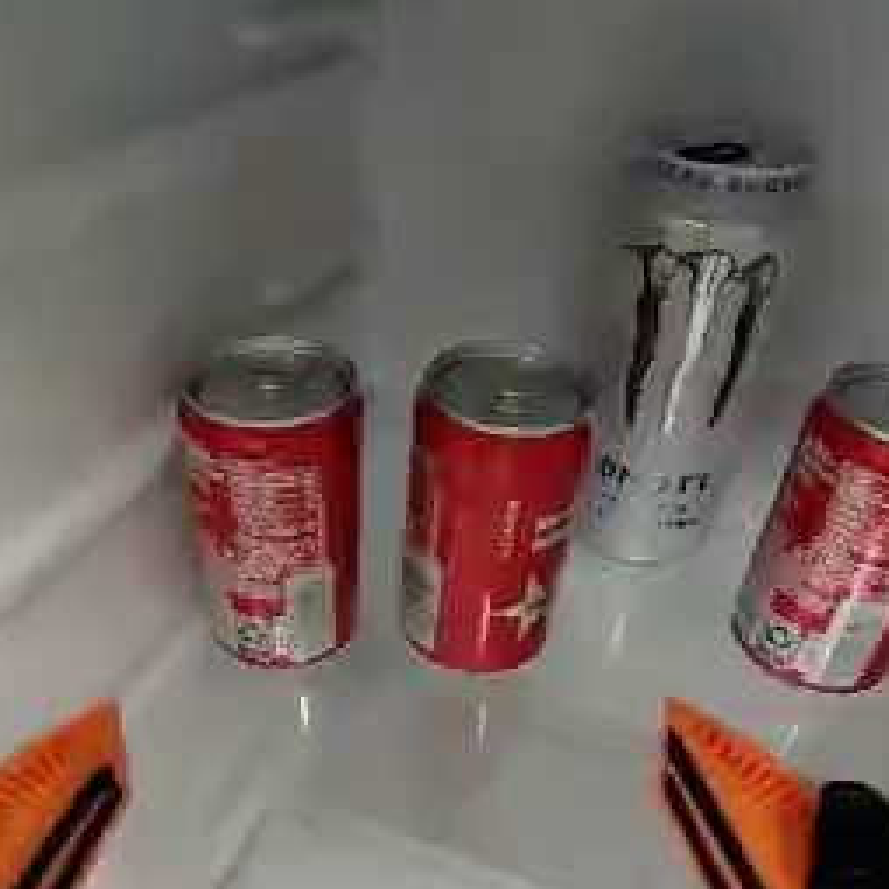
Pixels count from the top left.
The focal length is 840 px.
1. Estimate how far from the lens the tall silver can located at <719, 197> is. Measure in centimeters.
26.1 cm.
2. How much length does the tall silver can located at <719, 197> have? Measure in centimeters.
16.1 cm.
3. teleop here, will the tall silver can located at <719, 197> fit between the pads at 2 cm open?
No.
